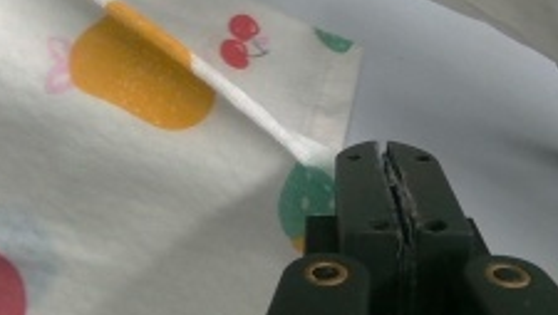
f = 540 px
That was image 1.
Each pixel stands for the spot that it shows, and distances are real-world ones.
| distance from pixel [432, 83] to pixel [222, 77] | 4.7 in. |
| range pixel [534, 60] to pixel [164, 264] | 9.9 in. |
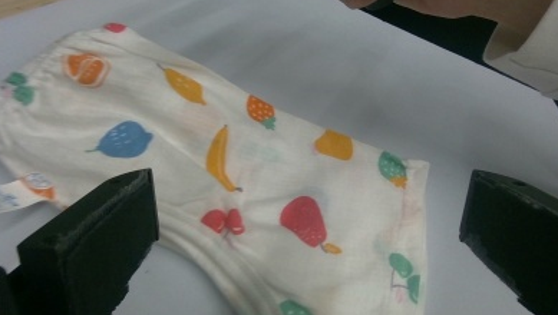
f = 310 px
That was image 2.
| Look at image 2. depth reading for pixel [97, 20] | 11.4 in. |
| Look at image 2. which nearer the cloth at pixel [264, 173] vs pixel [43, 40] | The cloth at pixel [264, 173]. |
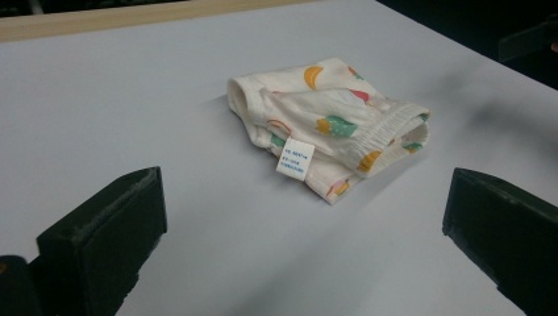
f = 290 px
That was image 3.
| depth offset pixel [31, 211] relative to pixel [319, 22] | -10.7 in. |
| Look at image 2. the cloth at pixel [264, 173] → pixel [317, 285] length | 3.2 in. |
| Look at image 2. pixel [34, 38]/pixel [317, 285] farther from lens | Pixel [34, 38]. |
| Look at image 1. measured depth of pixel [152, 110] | 7.9 in. |
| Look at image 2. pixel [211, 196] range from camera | 7.2 in. |
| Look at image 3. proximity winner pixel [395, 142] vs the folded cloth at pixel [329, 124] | The folded cloth at pixel [329, 124]. |
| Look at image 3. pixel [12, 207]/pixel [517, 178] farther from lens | Pixel [517, 178]. |
